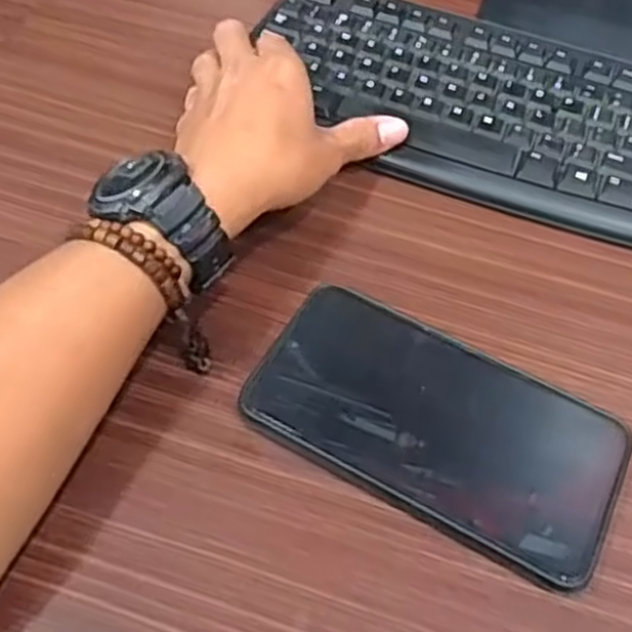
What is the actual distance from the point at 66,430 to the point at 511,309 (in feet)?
0.695

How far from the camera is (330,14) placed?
1.708 ft

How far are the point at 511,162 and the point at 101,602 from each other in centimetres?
29.1

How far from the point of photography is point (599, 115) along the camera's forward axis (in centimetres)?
46.7

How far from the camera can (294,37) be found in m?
0.509

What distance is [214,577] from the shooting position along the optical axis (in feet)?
1.146

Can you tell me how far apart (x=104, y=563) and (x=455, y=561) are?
0.138 m

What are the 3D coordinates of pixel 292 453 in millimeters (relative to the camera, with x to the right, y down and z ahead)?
(-8, 56, 370)

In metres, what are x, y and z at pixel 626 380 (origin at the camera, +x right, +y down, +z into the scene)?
(0.149, 0.029, 0.382)

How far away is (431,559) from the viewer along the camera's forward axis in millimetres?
343

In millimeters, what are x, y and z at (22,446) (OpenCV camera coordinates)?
(-104, 43, 319)

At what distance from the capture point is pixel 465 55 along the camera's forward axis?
49.8 centimetres

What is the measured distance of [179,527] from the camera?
35.7 centimetres

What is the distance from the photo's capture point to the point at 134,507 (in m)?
0.360

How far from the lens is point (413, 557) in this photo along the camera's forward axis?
344mm

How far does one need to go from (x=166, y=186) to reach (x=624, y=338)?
0.230 metres
